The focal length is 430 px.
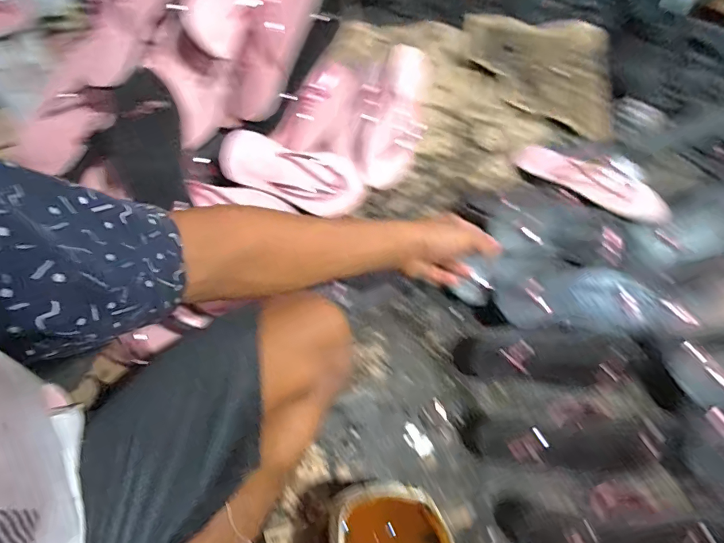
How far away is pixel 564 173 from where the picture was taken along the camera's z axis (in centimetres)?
73.7

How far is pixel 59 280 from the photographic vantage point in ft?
0.64

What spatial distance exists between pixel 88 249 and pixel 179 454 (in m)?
0.26

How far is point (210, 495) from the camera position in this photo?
399mm

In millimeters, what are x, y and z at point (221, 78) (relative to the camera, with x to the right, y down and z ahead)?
(-209, -285, 614)

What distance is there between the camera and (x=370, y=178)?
708 millimetres

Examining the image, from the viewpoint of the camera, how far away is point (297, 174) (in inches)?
23.54

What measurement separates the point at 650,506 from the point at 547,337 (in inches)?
8.94

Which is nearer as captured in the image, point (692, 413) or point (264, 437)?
point (264, 437)

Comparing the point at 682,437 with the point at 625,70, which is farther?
the point at 625,70

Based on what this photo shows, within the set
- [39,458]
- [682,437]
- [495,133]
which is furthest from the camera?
[495,133]

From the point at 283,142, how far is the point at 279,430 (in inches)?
15.76

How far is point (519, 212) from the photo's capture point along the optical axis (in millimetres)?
683

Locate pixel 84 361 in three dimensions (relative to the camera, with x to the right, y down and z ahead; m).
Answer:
(-0.368, 0.119, 0.532)

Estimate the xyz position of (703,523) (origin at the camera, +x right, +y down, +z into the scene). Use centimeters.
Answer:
(40.0, 29.9, 55.6)

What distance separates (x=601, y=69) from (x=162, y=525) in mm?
1030

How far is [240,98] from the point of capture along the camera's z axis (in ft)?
2.06

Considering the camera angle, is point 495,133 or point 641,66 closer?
point 495,133

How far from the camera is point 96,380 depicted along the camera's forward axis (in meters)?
0.55

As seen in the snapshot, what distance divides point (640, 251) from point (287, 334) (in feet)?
1.86

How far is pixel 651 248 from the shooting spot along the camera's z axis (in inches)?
27.57

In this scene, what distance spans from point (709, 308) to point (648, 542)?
0.35 metres

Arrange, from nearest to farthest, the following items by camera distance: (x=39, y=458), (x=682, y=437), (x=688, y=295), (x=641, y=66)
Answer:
1. (x=39, y=458)
2. (x=682, y=437)
3. (x=688, y=295)
4. (x=641, y=66)
